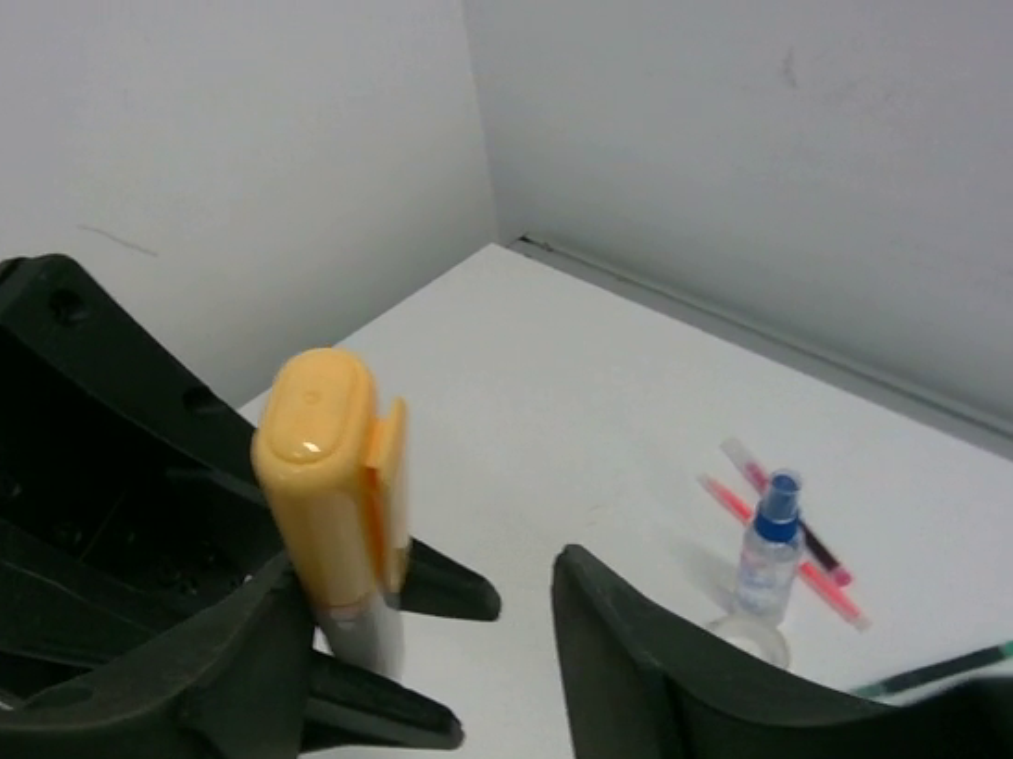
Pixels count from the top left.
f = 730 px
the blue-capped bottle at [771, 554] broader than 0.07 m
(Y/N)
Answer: N.
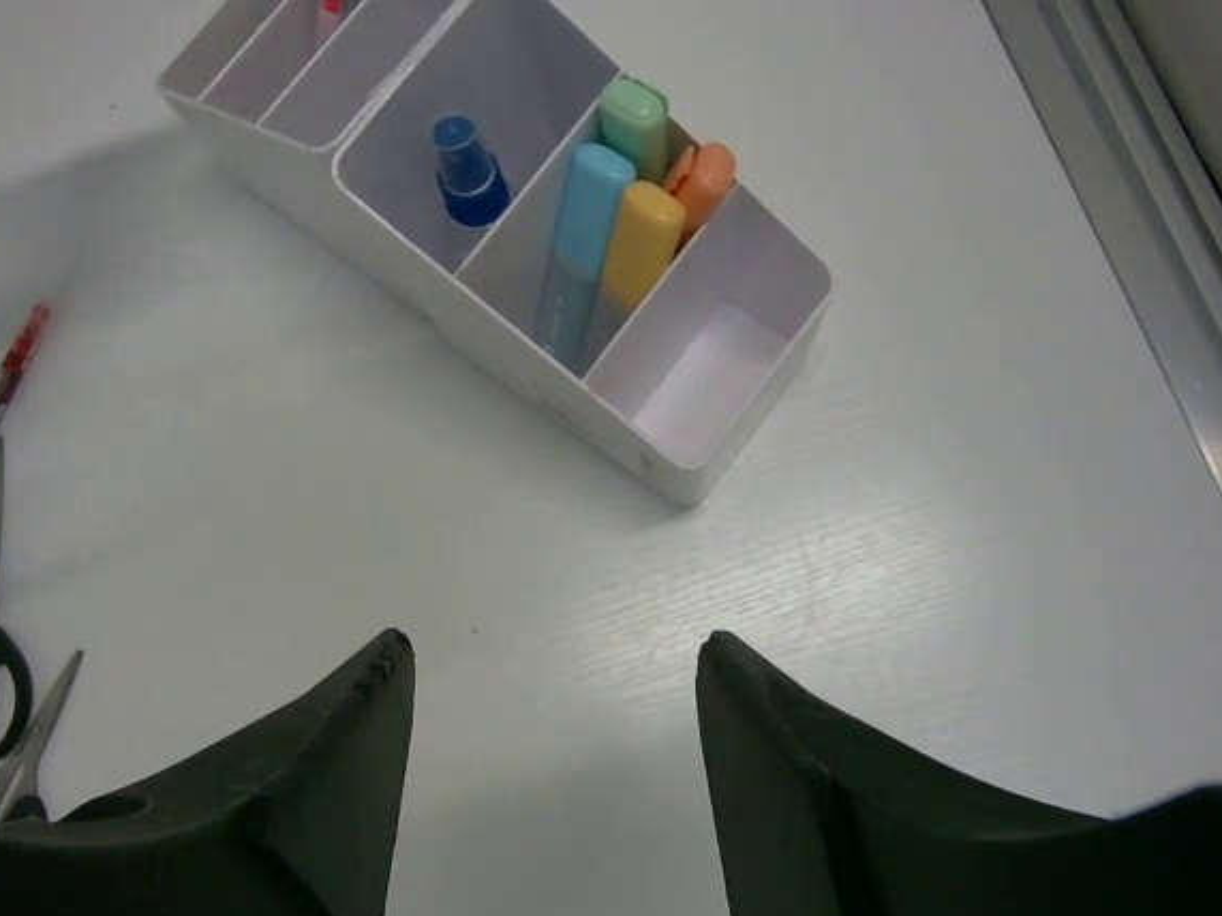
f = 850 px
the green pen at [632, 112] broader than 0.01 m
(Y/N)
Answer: Y.
